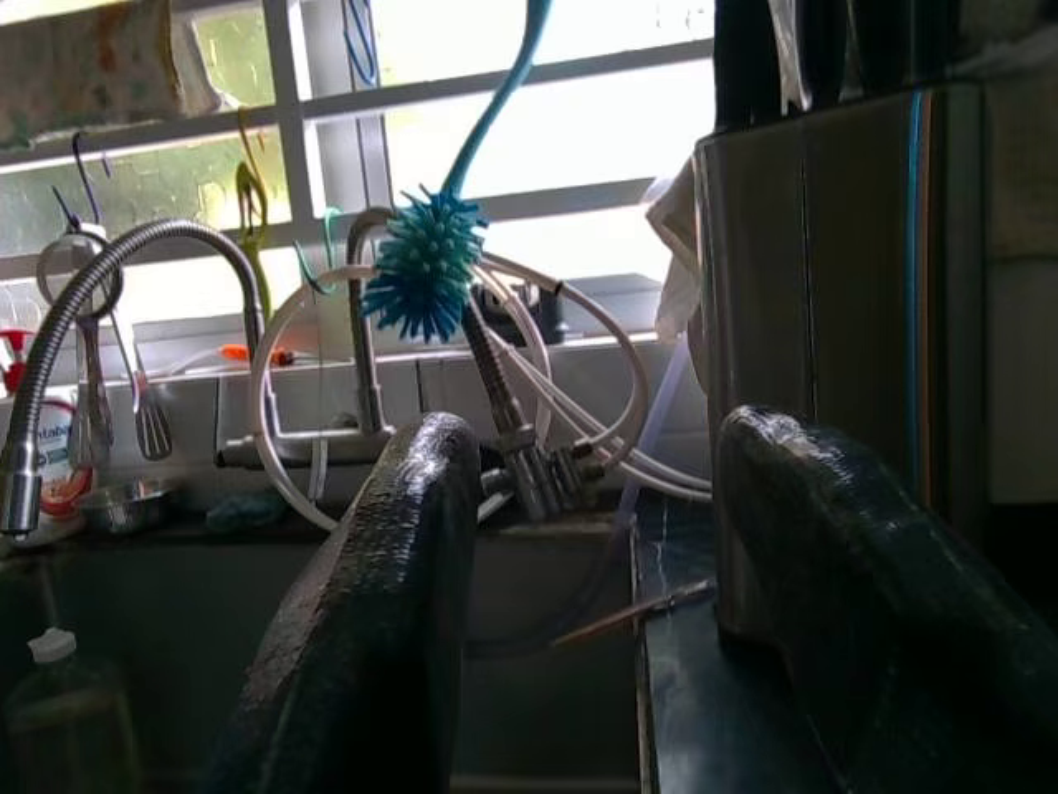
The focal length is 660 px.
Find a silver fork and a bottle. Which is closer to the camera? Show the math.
Silver fork: pixel (152, 422), depth ~ 61.2 cm
Bottle: pixel (68, 720), depth ~ 54.6 cm
Comparison: 54.6 < 61.2
Closer: bottle
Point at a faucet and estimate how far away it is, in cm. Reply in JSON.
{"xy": [20, 467], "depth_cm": 38.6}
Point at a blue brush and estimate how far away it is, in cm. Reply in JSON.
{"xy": [420, 288], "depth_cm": 37.1}
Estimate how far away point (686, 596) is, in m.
0.37
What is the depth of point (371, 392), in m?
0.54
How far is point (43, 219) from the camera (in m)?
0.64
